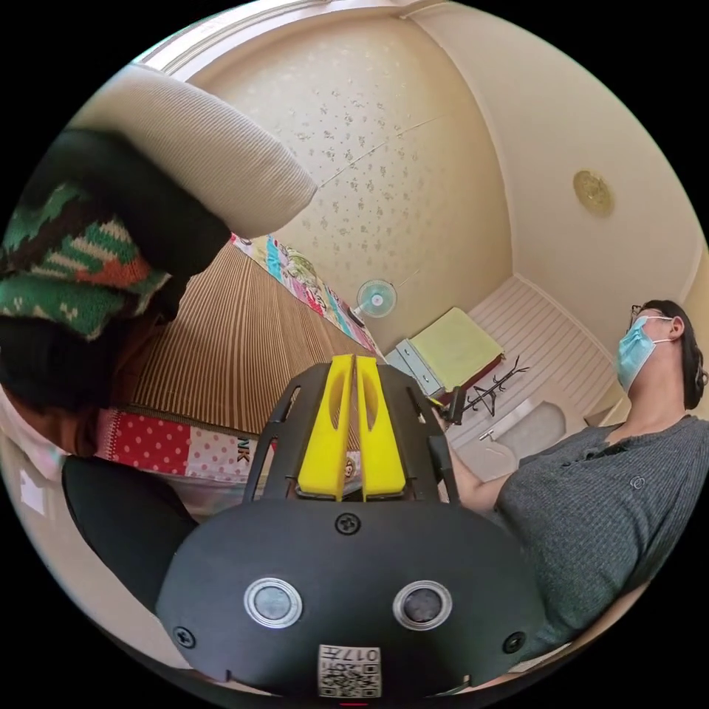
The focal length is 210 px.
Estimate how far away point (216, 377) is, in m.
0.416
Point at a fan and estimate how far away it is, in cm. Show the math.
Position in the image: (375, 299)
Edges: (357, 295), (390, 312)
Size in the image = √((390 - 357)² + (312 - 295)²) = 37 px
Physical size ≈ 43.8 cm
Depth = focal length · physical size / size in the image = 210 · 43.8 / 37 = 248.6 cm
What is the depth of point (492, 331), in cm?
332.6
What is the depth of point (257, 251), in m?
1.187
